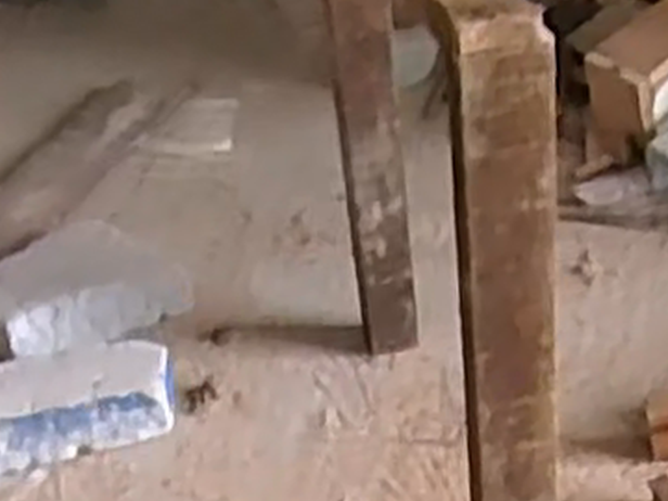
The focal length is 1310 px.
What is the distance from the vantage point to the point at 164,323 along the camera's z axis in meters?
1.506

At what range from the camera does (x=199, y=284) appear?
1.554 meters

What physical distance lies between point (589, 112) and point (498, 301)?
39.14 inches

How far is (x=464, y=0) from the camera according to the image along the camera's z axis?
0.783m

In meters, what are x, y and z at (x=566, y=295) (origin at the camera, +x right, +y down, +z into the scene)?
(0.263, 0.051, 1.457)

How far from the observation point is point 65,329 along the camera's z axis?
1.463 metres

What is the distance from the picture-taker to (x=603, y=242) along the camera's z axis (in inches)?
61.04

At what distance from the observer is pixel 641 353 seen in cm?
133.7

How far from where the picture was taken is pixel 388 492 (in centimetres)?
122.6

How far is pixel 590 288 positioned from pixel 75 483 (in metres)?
0.599

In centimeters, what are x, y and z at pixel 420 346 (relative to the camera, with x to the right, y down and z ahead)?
(9.3, 10.3, 139.3)

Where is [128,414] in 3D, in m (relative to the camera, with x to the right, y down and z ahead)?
(-0.204, 0.166, 1.321)

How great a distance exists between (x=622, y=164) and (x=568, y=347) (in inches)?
16.55

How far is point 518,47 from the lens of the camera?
2.521ft

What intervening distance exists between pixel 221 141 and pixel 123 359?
617 millimetres

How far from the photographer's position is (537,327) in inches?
33.75

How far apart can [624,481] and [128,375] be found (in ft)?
1.640

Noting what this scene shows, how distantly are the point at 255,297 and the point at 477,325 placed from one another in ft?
2.270
